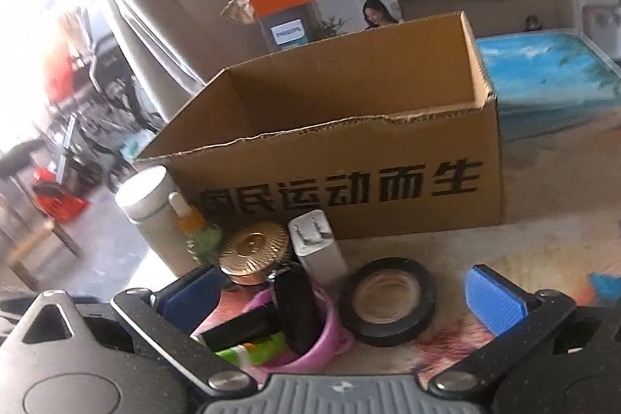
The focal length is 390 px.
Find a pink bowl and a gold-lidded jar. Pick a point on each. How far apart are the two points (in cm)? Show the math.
Pink bowl: at (322, 350), depth ≈ 22.1 cm
Gold-lidded jar: at (253, 250), depth ≈ 28.0 cm
Difference across the image ≈ 7.6 cm
Depth difference = 28.0 − 22.1 = 5.9 cm
Straight-line distance = √(difference across the image² + depth difference²) = √(7.6² + 5.9²) = 9.6 cm
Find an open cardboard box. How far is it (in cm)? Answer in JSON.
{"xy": [353, 183], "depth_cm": 28.0}
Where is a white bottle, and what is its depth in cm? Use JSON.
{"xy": [152, 209], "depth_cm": 27.8}
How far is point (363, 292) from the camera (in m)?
0.261
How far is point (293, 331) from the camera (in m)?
0.231
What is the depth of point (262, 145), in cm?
27.2
